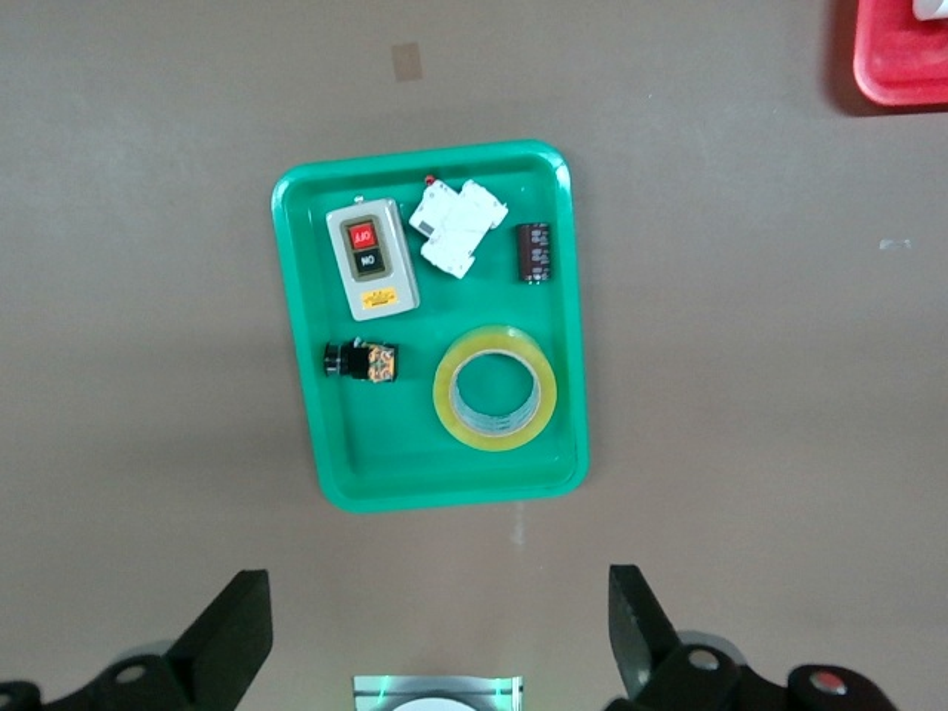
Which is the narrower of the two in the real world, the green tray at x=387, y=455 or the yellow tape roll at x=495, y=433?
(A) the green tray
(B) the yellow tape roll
B
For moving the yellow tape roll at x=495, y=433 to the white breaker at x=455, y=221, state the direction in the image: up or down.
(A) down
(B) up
B
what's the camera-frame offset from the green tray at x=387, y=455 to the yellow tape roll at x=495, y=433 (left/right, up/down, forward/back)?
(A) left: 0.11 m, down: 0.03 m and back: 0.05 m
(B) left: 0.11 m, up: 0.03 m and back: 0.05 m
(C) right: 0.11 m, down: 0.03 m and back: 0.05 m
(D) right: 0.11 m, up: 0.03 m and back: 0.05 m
D
